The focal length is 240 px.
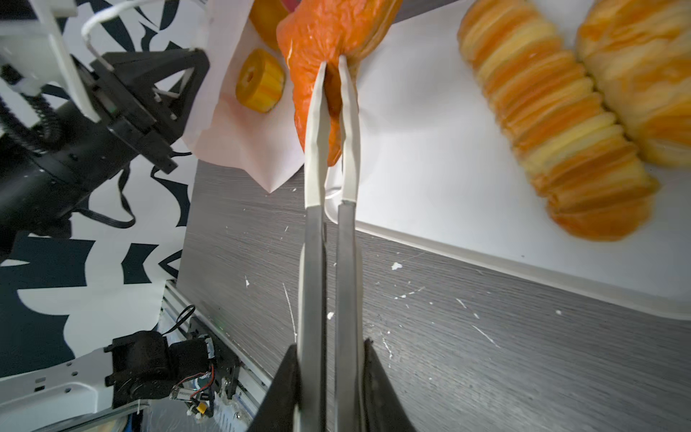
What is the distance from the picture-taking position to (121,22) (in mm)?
555

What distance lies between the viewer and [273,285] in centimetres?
37.3

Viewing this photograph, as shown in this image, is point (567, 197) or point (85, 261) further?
point (85, 261)

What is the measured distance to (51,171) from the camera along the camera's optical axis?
0.637ft

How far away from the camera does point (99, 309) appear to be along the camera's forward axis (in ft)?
1.88

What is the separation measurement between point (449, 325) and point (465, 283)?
0.04 meters

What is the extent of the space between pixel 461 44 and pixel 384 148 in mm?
108

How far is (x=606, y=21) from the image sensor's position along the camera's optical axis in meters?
0.15

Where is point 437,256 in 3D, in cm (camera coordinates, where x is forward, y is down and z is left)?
(22.5, 3.3, -10.0)

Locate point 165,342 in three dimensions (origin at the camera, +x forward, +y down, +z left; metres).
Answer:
(0.399, 0.190, 0.272)

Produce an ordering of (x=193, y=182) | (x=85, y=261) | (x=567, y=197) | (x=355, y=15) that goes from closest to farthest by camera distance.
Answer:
(x=355, y=15)
(x=567, y=197)
(x=85, y=261)
(x=193, y=182)

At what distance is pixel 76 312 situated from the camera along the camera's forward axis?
0.54 m

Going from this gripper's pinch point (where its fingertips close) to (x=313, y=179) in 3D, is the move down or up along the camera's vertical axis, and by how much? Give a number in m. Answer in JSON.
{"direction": "up", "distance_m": 0.066}

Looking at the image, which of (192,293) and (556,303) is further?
(192,293)

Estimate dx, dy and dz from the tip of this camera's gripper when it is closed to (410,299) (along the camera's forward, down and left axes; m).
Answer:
(0.142, 0.024, -0.079)

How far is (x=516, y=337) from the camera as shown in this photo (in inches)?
7.16

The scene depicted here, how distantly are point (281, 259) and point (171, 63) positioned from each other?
0.25 meters

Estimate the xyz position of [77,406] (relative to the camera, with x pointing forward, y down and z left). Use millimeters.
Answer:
(304, 223, 319)

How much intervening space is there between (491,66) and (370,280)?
20.8 cm

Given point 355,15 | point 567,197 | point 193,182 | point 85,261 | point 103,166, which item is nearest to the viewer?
point 355,15

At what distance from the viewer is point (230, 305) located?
0.45m

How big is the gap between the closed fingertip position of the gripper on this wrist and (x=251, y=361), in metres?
0.35

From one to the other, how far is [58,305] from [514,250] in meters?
0.81

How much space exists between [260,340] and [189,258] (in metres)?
0.33

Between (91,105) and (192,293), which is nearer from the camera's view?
(91,105)

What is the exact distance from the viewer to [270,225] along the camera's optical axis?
1.310 ft

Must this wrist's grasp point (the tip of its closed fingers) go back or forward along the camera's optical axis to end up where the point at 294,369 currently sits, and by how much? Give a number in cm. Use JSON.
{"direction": "back", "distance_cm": 1.7}
